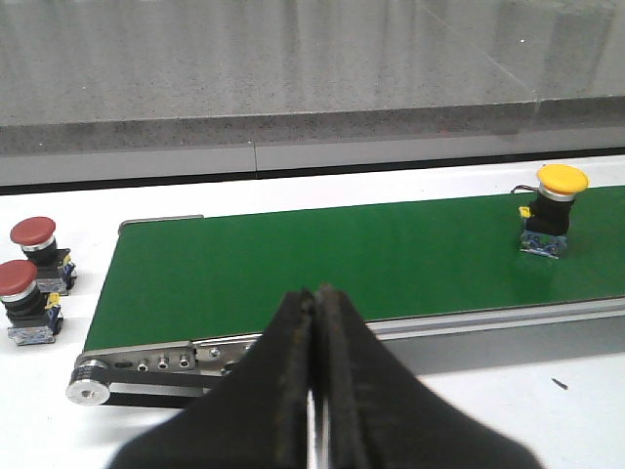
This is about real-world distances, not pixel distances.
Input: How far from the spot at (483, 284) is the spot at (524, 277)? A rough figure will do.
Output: That's roughly 37 mm.
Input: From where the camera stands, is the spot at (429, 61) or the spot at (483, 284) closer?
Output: The spot at (483, 284) is nearer the lens.
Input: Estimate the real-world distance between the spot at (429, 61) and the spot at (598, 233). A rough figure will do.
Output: Around 419 mm.
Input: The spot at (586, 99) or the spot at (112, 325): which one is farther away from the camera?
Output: I'd go with the spot at (586, 99).
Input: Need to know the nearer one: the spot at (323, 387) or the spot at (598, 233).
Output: Looks like the spot at (323, 387).
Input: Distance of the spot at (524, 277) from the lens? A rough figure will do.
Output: It's 396 mm away.
